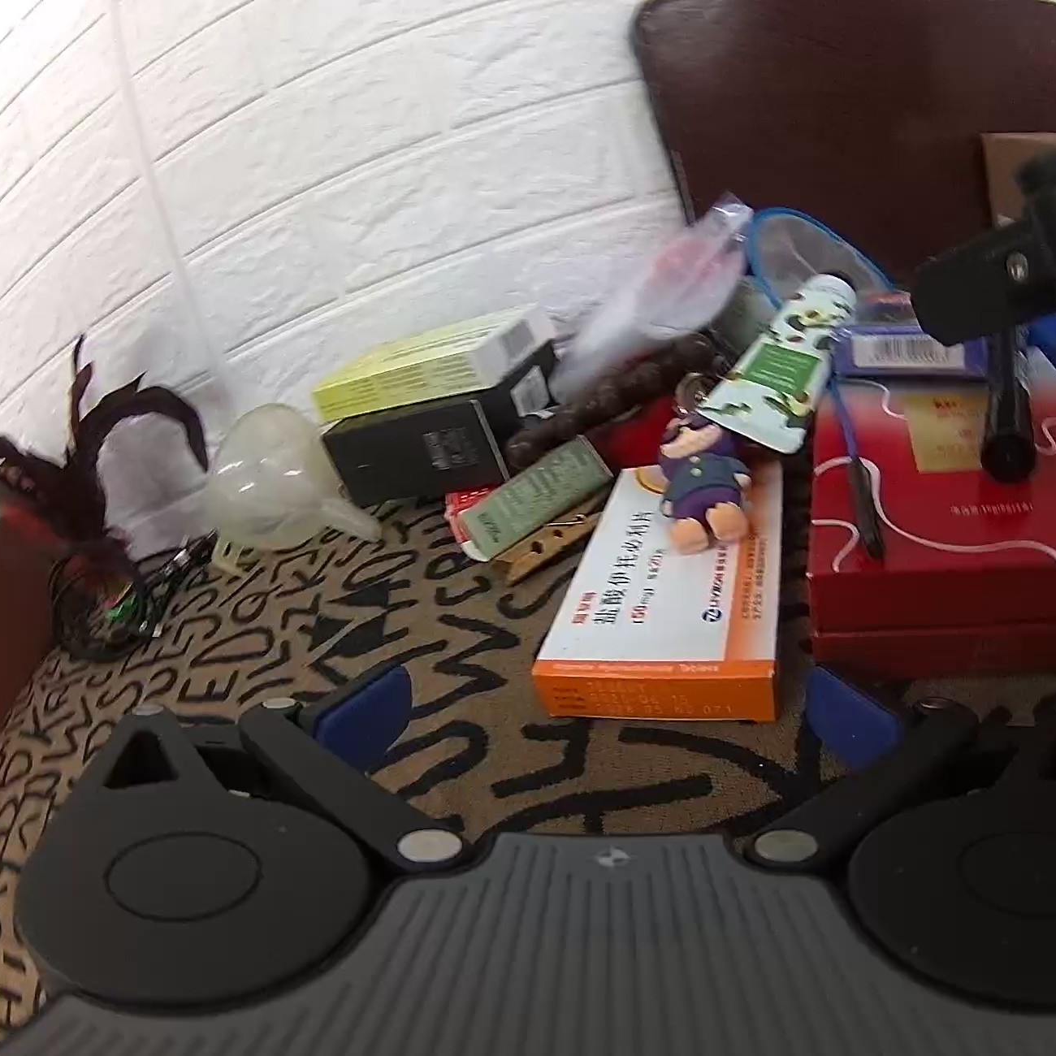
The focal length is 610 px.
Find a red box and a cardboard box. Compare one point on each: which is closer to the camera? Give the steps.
Red box: at (1045, 573), depth ≈ 11.5 cm
Cardboard box: at (657, 632), depth ≈ 15.9 cm
Depths: 11.5 < 15.9
Closer to the camera: red box
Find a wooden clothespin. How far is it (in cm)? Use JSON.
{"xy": [540, 547], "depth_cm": 23.2}
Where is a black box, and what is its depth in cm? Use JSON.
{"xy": [436, 445], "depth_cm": 26.8}
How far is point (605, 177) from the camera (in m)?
0.320
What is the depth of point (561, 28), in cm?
26.7
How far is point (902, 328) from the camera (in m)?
0.203
